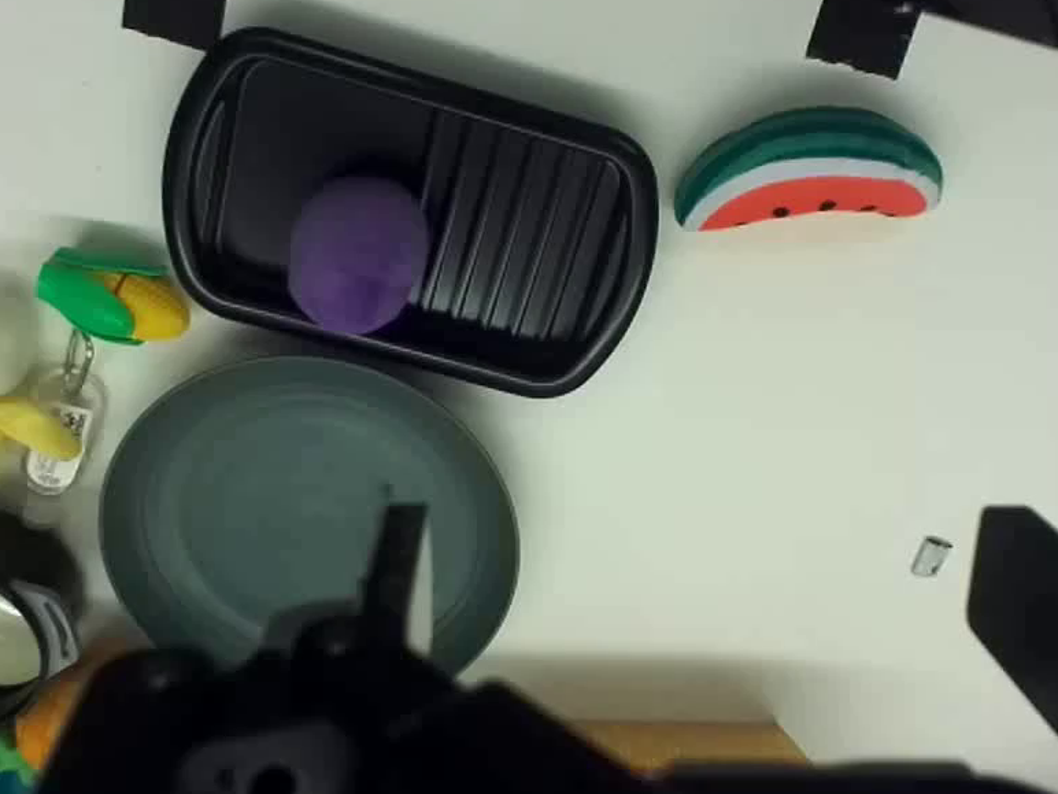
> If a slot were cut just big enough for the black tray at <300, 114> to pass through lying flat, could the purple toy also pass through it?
Yes.
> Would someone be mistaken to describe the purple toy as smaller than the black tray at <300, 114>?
No.
